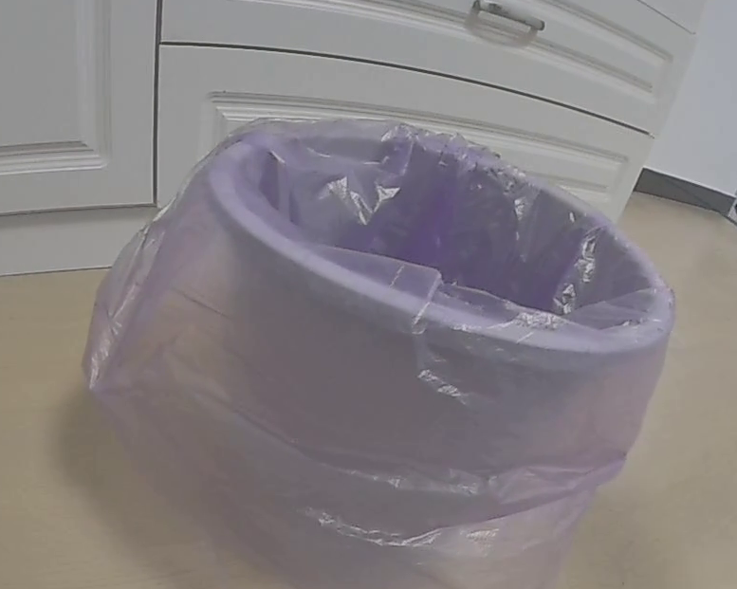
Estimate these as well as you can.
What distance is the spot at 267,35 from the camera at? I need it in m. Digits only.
0.485
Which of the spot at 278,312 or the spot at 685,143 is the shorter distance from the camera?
spot at 278,312
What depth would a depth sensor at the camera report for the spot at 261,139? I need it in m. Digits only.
0.262
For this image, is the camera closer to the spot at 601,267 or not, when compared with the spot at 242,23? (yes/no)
Yes.
